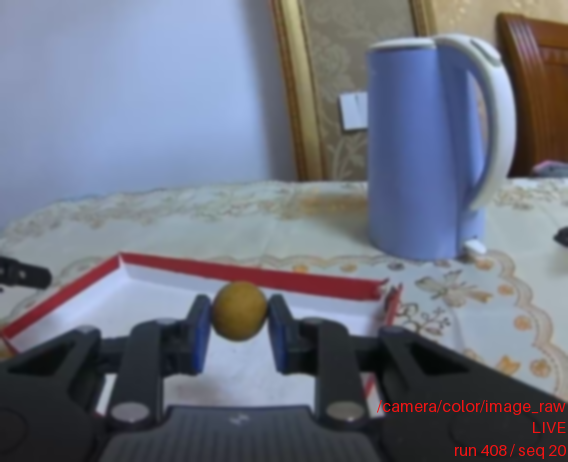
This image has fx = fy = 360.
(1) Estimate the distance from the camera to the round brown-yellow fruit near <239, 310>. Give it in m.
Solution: 0.126 meters.
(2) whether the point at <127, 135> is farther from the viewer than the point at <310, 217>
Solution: Yes.
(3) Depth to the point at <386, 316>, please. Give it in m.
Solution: 0.278 meters.
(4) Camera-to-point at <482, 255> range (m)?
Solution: 0.366 meters.
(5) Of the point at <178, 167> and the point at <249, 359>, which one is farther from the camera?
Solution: The point at <178, 167>.
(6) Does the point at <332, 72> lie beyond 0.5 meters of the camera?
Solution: Yes.
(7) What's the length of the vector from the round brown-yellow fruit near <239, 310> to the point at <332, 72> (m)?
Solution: 0.829 meters.
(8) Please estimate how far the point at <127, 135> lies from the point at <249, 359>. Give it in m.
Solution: 0.923 meters.
